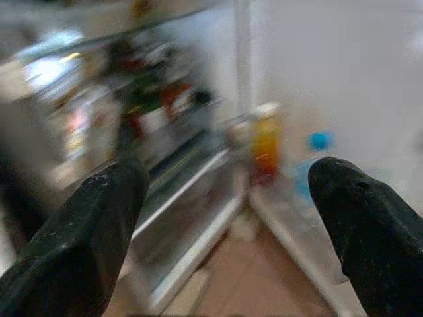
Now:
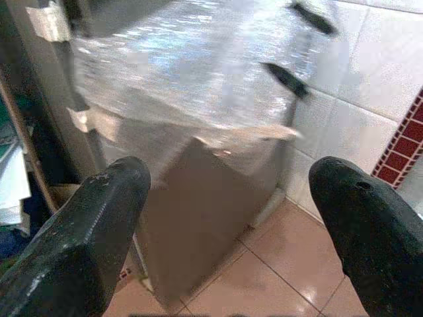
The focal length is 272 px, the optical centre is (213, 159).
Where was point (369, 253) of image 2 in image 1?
on the gripper
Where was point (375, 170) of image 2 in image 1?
hidden
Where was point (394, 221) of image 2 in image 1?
on the gripper
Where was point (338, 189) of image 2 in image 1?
on the gripper
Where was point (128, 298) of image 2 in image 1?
out of view
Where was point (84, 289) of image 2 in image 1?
on the gripper
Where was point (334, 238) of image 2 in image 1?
on the gripper
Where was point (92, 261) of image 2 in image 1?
on the gripper
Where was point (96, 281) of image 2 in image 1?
on the gripper
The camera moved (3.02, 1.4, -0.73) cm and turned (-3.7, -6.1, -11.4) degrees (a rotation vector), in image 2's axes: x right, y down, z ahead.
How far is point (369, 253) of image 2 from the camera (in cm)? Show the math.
Same point in image 1: it moves with the camera, so can't triangulate
Depth ≈ 6.8 cm
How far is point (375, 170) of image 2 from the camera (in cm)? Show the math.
Same point in image 1: hidden, so can't triangulate
Depth ≈ 74.4 cm
